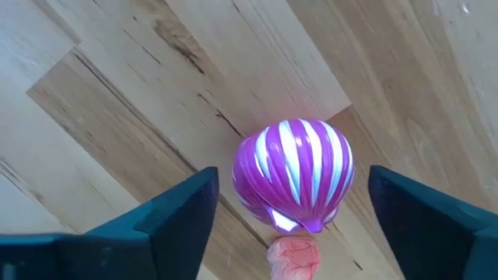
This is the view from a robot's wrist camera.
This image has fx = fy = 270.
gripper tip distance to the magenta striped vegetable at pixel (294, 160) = 14 mm.
